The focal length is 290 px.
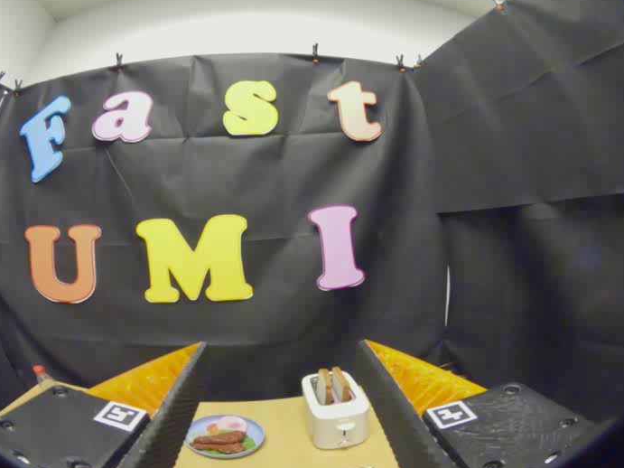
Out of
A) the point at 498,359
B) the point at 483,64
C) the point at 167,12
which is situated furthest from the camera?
the point at 167,12

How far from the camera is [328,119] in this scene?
98.2cm

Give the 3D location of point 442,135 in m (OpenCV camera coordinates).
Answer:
(0.488, -0.404, 0.931)

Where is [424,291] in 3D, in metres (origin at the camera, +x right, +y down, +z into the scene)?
(0.412, 0.243, 0.988)

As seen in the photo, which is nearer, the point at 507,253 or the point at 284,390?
the point at 507,253

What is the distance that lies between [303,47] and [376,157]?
0.642 metres

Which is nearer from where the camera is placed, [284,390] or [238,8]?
[284,390]

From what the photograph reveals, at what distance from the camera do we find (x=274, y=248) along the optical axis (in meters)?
0.897

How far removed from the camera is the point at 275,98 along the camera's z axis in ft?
3.093

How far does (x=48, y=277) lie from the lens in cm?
65.4

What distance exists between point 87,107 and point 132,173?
415mm

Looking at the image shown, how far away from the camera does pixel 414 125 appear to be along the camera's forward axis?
1.018m

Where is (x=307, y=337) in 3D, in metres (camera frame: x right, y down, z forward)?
(-0.010, 0.386, 0.893)

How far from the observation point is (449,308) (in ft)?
3.209

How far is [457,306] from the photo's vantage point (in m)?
0.938

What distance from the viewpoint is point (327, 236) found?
3.070 feet

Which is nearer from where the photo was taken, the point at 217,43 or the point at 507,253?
the point at 507,253

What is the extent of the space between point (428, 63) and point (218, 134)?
0.884 meters

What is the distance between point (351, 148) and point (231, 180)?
1.454 ft

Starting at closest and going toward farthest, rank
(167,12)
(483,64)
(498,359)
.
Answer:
(483,64)
(498,359)
(167,12)

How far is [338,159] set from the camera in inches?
38.52

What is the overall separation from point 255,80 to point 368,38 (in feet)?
2.119

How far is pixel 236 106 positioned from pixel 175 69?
0.327 metres
